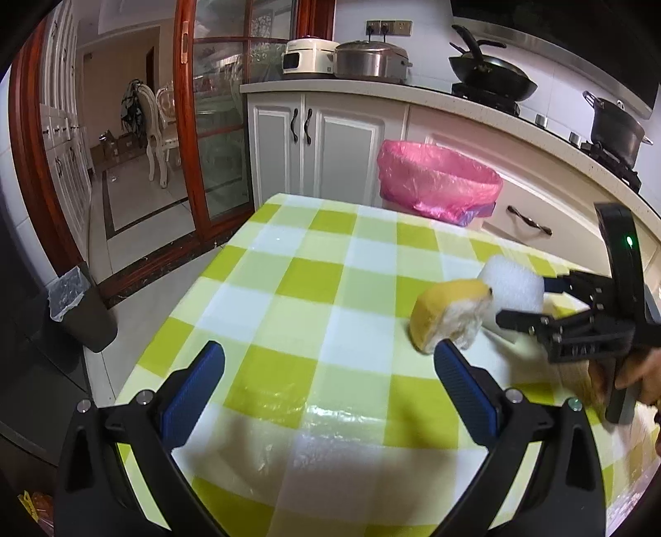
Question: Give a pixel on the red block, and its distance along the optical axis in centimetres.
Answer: No red block in view.

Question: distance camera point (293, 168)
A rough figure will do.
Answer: 94 cm.

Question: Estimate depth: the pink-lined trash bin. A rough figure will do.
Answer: 35 cm.

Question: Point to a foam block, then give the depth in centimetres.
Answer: (512, 289), 19 cm

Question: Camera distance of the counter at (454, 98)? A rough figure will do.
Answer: 42 cm.

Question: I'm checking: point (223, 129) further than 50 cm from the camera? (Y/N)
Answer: Y.

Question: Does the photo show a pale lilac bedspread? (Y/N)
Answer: N.

